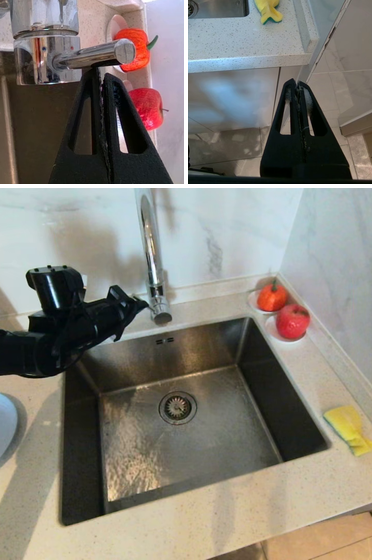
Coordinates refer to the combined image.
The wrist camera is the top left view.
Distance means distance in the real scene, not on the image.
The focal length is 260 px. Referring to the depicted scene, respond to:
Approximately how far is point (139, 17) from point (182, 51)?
0.107 m

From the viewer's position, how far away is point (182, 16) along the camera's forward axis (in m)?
0.501

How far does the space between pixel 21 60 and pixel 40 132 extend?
0.334 meters

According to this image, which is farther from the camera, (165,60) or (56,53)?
(165,60)

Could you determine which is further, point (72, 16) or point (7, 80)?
point (7, 80)

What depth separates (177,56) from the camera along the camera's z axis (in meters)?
0.513

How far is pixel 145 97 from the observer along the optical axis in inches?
18.46

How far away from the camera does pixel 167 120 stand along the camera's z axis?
1.739 feet

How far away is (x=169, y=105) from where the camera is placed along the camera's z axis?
0.526 metres

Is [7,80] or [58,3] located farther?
[7,80]

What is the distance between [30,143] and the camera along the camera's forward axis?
51.1cm

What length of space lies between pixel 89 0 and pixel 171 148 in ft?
1.078

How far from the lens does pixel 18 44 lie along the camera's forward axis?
185 mm

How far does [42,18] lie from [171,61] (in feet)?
1.273

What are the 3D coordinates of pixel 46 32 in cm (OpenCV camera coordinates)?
(-3.2, -4.2, 17.9)

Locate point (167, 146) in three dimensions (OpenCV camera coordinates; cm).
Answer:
(15.1, 10.8, 53.4)

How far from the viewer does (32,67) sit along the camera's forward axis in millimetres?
180
